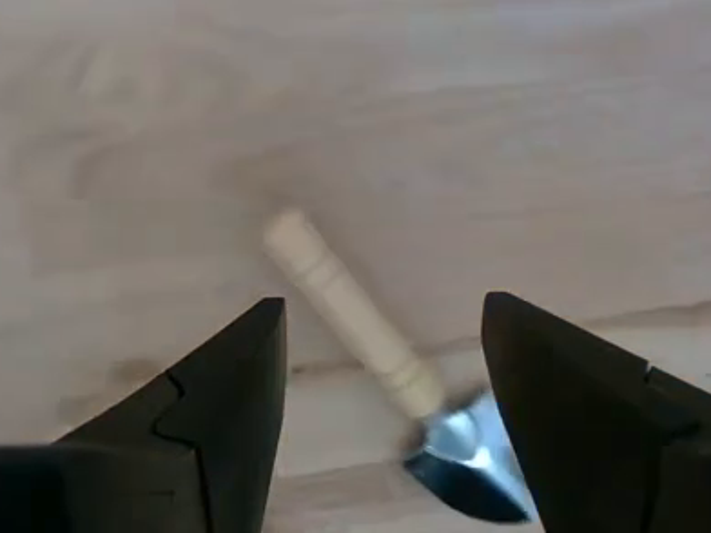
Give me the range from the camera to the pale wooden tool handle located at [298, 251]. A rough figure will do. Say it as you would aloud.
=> nine inches
